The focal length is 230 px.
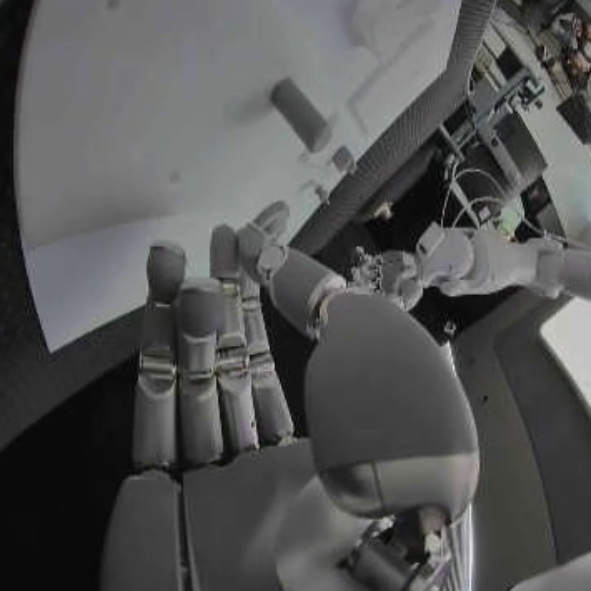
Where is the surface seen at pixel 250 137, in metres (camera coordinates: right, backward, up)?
(-0.032, -0.146, 0.092)

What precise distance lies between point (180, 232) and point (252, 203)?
0.082m

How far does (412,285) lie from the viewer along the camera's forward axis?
0.373 m

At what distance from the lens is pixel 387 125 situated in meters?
0.294

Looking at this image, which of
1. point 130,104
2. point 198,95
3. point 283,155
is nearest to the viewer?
point 130,104

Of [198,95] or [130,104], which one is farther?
[198,95]

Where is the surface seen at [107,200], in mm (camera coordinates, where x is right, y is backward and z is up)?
(-103, -93, 43)

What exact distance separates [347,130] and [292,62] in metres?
0.144

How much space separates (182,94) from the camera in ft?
0.279

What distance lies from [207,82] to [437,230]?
0.379 meters

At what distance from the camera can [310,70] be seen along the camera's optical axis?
0.418 ft

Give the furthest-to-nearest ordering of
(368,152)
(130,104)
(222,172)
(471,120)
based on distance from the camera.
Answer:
(471,120) > (368,152) > (222,172) > (130,104)

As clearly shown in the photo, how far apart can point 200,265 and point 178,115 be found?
0.154 meters

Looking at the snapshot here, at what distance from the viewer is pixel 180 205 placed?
0.483ft

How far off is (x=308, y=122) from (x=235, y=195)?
0.339 ft

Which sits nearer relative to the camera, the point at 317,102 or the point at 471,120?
the point at 317,102

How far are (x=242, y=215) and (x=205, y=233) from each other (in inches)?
1.77

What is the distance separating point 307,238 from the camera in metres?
0.531

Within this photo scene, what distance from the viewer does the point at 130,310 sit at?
18.5 centimetres

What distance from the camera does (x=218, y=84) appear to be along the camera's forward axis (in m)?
0.095

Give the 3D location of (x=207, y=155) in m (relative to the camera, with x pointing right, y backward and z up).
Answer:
(-0.058, -0.131, 0.075)

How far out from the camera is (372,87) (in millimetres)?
177

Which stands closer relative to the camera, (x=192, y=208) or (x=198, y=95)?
(x=198, y=95)
